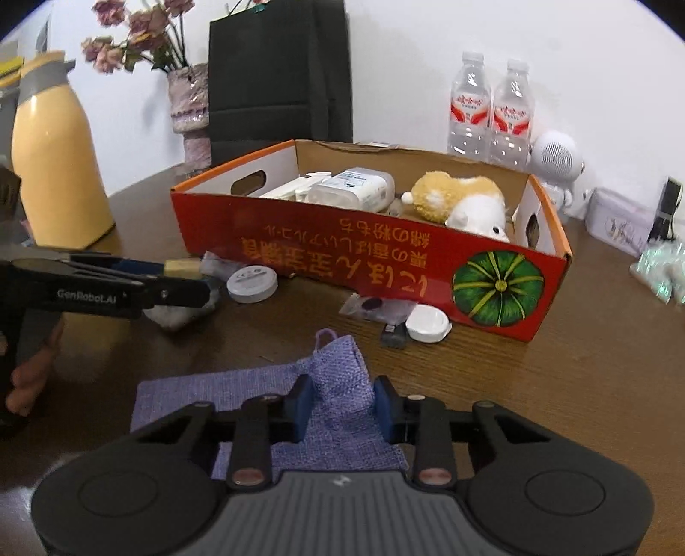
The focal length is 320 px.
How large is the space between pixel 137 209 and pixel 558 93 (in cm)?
69.8

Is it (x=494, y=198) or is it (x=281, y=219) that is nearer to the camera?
(x=281, y=219)

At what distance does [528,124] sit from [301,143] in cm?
32.4

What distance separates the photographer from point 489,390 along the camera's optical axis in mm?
170

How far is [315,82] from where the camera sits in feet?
1.24

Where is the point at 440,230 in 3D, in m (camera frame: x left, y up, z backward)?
(-0.056, 0.045, -0.176)

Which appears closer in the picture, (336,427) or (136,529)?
(136,529)

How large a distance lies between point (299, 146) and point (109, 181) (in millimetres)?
1141

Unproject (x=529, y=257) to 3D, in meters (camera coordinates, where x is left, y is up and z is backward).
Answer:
(-0.106, 0.029, -0.159)

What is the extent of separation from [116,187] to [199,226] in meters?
1.16

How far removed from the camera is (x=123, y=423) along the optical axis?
0.15m

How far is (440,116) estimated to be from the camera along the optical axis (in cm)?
43.1

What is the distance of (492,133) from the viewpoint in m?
0.37

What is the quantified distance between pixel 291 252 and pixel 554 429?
0.714 ft

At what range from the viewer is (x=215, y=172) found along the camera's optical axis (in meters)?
0.30

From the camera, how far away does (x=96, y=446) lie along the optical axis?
0.13m

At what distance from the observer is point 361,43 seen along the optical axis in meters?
0.40

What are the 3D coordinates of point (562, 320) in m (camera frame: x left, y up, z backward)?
(-0.178, -0.010, -0.216)

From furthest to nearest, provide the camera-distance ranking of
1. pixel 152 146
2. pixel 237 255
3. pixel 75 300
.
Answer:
1. pixel 152 146
2. pixel 237 255
3. pixel 75 300

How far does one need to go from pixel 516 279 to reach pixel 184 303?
0.676 ft

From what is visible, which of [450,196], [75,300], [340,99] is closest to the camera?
[75,300]

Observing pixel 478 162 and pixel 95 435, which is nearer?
pixel 95 435

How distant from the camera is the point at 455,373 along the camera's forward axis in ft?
0.59
